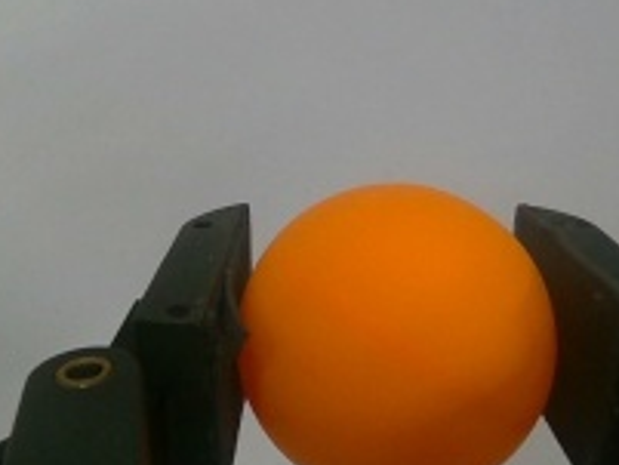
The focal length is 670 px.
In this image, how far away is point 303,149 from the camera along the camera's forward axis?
270 mm

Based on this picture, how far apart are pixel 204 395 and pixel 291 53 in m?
0.23

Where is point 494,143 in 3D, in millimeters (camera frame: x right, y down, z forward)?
(78, -38, 284)

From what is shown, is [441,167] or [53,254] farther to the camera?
[441,167]

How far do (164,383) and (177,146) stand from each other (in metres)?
0.20

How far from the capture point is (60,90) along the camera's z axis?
26.6 cm

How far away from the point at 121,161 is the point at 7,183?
0.137 ft

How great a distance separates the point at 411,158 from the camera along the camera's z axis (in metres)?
0.28

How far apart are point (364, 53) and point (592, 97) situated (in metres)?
0.10

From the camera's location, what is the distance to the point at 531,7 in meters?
0.32

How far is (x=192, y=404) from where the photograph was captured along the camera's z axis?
7.6 cm

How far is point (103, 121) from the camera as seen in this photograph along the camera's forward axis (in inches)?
10.36

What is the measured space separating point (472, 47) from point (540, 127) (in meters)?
0.05

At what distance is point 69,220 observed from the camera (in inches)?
9.66

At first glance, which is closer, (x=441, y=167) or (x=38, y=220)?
(x=38, y=220)

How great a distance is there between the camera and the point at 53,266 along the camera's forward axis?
9.36 inches

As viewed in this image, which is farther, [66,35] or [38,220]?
[66,35]

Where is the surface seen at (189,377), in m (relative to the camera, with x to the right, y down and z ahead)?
(-0.014, 0.016, 0.075)

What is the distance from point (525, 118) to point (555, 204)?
4.2cm

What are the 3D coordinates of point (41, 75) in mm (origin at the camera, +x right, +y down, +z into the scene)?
(-107, -62, 268)

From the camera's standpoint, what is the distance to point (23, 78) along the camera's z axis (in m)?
0.27
